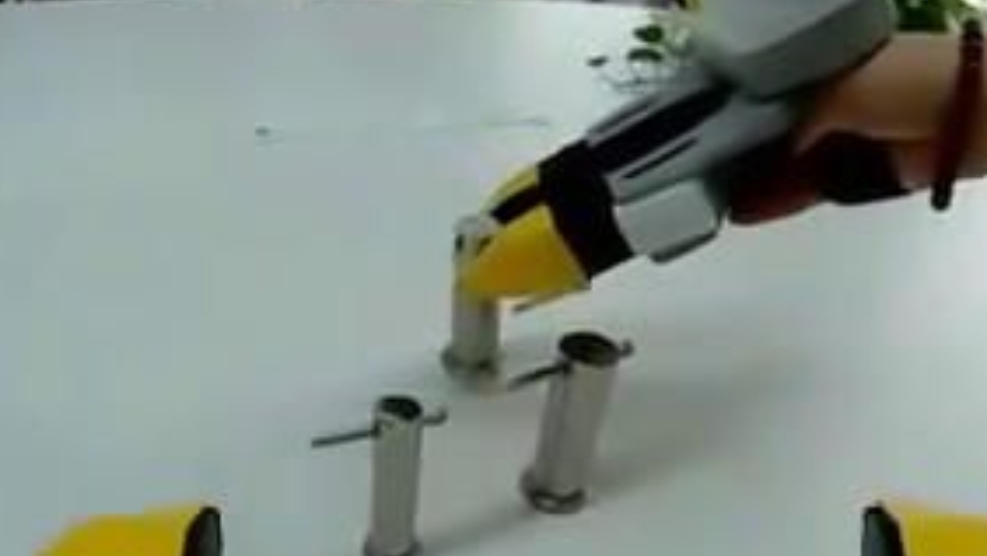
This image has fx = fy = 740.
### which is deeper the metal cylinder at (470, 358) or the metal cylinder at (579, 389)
metal cylinder at (470, 358)

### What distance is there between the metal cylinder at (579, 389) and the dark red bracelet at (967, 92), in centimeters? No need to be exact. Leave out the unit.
16

